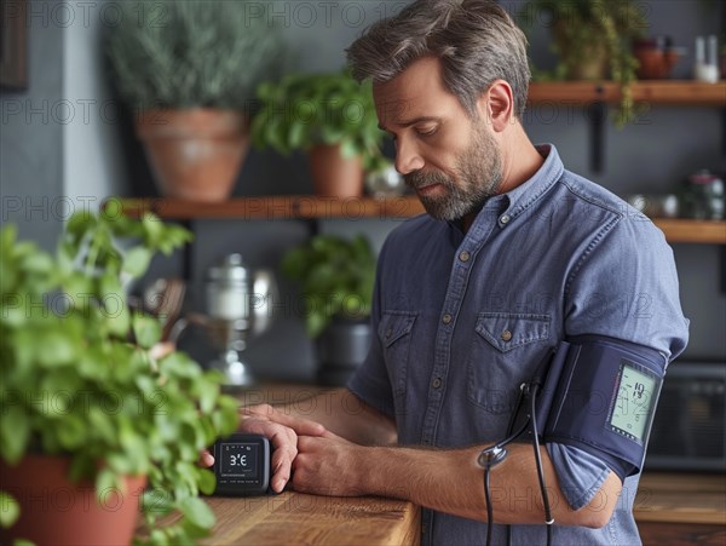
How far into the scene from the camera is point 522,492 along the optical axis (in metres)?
1.34

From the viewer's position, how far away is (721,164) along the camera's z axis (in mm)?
2928

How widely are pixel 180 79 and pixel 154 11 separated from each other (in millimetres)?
213

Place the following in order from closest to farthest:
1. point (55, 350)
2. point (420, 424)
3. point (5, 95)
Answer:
point (55, 350), point (420, 424), point (5, 95)

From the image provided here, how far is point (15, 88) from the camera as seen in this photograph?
8.60 feet

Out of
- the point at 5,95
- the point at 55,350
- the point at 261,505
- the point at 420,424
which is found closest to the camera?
the point at 55,350

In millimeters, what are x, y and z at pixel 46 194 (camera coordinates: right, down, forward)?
(-784, -195, 2641)

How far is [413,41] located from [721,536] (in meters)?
1.35

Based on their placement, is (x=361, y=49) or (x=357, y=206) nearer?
(x=361, y=49)

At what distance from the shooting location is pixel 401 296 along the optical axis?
1744 mm

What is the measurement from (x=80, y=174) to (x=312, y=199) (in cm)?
61

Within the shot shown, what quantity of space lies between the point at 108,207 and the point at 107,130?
2102 millimetres

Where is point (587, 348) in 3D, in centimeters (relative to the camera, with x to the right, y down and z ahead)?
(29, 10, 139)

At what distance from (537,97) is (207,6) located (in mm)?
925

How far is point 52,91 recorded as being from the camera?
8.71 ft

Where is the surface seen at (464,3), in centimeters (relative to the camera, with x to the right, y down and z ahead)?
(16, -43, 171)

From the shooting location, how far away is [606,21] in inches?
108

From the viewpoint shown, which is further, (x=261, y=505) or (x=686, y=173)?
(x=686, y=173)

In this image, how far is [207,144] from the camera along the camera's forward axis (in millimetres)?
2875

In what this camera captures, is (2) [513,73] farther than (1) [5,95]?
No

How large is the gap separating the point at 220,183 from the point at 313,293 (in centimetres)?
40

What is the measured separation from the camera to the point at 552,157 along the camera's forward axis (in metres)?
1.65

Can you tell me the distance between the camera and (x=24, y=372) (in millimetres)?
663
